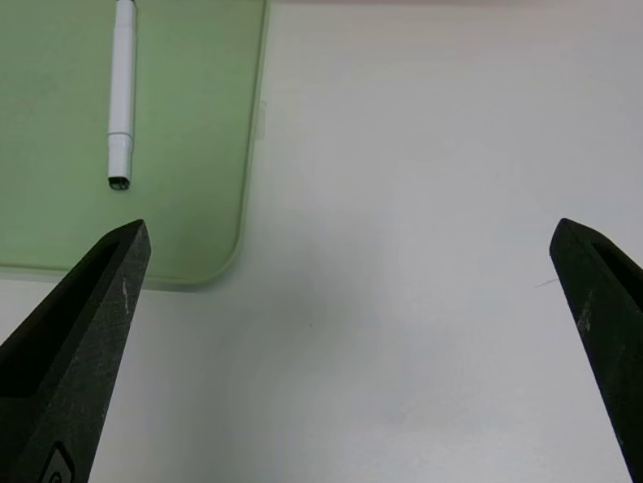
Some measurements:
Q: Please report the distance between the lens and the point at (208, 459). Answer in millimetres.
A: 315 millimetres
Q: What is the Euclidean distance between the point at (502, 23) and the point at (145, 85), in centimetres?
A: 26.6 centimetres
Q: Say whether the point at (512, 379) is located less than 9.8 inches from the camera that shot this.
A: no
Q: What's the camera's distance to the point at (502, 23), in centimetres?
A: 39.5 centimetres
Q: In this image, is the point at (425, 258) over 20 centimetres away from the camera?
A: yes
